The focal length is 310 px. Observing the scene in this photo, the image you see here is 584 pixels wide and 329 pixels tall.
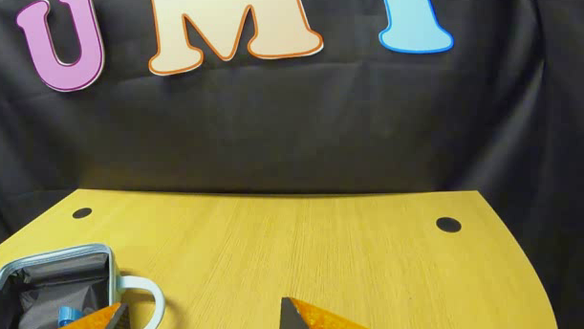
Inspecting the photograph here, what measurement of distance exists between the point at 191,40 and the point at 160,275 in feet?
1.795

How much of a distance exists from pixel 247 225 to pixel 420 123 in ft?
1.468

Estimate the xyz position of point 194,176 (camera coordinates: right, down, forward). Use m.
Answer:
(-0.232, 0.032, 0.707)

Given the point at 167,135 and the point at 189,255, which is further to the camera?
the point at 167,135

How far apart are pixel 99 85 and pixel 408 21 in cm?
73.7

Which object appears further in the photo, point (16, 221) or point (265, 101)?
point (16, 221)

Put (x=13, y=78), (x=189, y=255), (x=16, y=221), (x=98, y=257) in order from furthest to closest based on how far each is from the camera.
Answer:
(x=16, y=221)
(x=13, y=78)
(x=189, y=255)
(x=98, y=257)

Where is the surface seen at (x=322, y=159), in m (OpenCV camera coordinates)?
(0.068, -0.013, 0.677)

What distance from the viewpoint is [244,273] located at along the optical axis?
0.473 metres

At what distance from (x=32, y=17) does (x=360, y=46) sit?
0.832 meters

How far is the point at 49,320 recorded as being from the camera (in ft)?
0.974

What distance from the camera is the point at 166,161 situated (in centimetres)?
69.2

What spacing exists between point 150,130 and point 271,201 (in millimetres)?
342

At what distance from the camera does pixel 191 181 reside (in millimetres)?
712

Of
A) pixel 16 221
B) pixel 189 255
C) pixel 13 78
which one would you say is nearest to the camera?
pixel 189 255

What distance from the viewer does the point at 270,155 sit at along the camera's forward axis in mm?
679

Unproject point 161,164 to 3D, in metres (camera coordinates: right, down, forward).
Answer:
(-0.315, -0.003, 0.696)

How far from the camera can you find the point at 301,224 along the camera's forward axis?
1.987ft

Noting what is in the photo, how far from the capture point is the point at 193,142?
67.5cm

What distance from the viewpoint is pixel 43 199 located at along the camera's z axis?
0.741 m

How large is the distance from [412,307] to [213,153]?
1.771 ft

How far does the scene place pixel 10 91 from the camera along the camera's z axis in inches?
23.61

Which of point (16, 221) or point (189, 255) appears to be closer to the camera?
point (189, 255)
